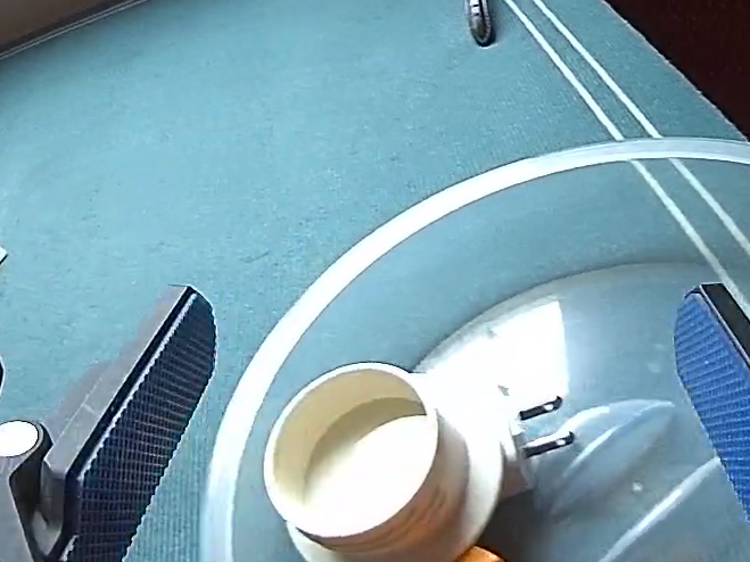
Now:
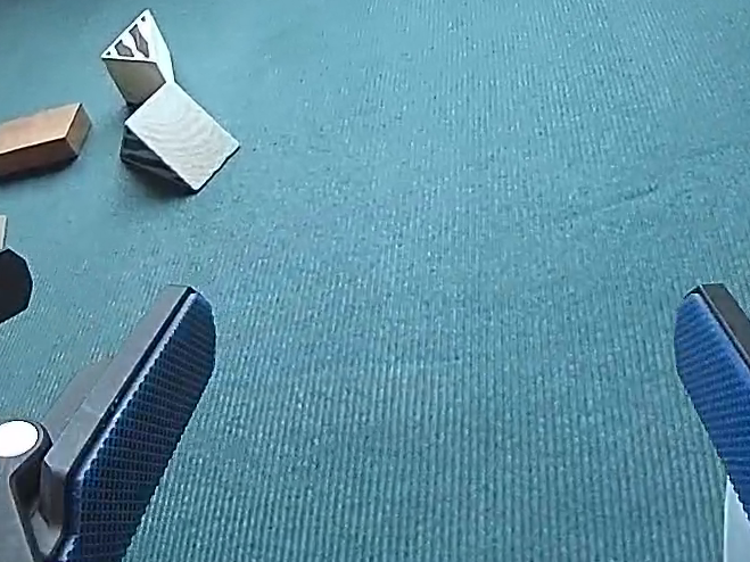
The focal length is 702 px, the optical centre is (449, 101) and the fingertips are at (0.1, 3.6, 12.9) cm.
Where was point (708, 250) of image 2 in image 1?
[295, 301]
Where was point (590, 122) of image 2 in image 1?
[234, 205]
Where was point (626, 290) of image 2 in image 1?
[230, 341]
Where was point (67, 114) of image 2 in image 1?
out of view
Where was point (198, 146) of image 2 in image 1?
out of view
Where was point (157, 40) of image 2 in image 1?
out of view
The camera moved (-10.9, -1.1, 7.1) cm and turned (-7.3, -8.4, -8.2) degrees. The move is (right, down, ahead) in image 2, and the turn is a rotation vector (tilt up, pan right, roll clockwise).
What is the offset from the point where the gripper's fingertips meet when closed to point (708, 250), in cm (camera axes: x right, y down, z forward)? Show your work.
Match in image 1: (295, 301)
Lens distortion: too large to triangulate
Depth by eye ≈ 20.3 cm
Right of the camera ≈ 8.0 cm
Down from the camera ≈ 4.6 cm
Offset = (right, down, depth) − fingertips = (8.0, 4.6, 20.3) − (0.1, 3.6, 12.9) = (7.9, 1.0, 7.4) cm
Would the fingertips close on that exact spot? no
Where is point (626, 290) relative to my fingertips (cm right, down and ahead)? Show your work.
Match in image 1: (230, 341)
Lens distortion: too large to triangulate
Depth by eye ≈ 19.9 cm
Right of the camera ≈ 5.3 cm
Down from the camera ≈ 5.6 cm
Offset = (right, down, depth) − fingertips = (5.3, 5.6, 19.9) − (0.1, 3.6, 12.9) = (5.2, 2.0, 7.0) cm
Would the fingertips close on that exact spot? no
